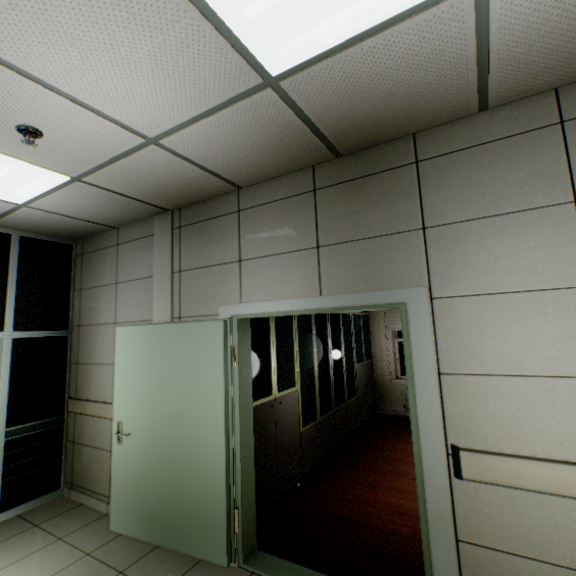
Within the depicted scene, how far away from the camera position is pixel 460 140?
2.16 meters

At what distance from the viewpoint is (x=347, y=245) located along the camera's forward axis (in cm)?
253

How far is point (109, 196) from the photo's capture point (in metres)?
3.15

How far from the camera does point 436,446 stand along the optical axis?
2.09 meters

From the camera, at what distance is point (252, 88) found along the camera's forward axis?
1812 millimetres

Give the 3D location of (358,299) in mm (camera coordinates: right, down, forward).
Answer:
(528, 83, 2424)

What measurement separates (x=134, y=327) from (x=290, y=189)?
7.15 feet

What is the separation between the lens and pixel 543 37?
1531mm

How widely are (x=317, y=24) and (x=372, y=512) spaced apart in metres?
4.16

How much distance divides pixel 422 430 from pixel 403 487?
2.39 metres

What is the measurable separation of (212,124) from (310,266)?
1256 mm

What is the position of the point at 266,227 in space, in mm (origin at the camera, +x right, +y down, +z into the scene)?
(-197, -555, 2946)

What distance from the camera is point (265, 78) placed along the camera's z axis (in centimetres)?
174

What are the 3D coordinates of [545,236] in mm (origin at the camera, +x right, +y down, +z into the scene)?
(1511, -305, 1891)

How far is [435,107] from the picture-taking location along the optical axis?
2024 millimetres

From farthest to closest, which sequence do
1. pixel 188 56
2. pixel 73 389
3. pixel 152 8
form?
pixel 73 389 → pixel 188 56 → pixel 152 8

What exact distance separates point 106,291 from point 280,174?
2778 mm

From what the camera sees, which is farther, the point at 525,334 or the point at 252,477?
the point at 252,477

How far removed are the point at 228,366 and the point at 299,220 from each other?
1459mm

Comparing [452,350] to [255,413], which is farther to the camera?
[255,413]

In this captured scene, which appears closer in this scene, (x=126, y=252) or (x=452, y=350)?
(x=452, y=350)

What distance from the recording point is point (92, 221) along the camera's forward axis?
3815 mm

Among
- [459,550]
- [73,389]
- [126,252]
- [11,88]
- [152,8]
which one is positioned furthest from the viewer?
[73,389]
